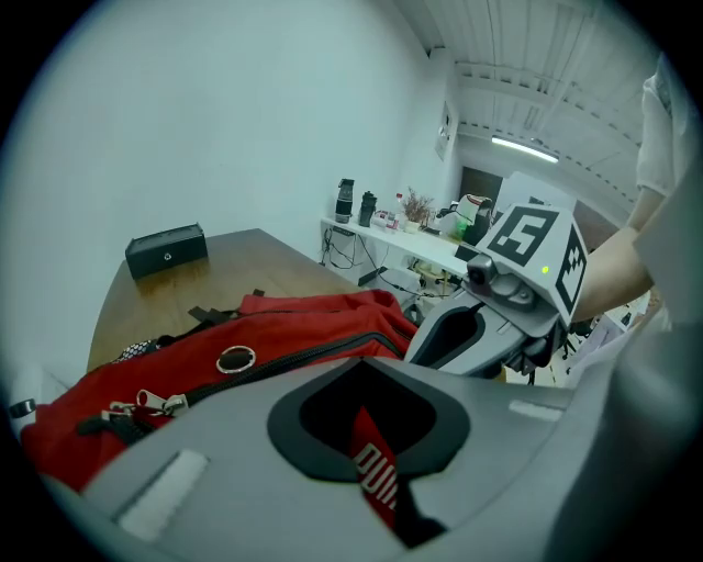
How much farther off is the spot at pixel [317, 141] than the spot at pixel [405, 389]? About 640 mm.
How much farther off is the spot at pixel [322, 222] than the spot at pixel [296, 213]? About 170 mm.
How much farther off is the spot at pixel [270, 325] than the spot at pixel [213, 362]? About 45 mm.
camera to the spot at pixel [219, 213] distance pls About 532 mm.
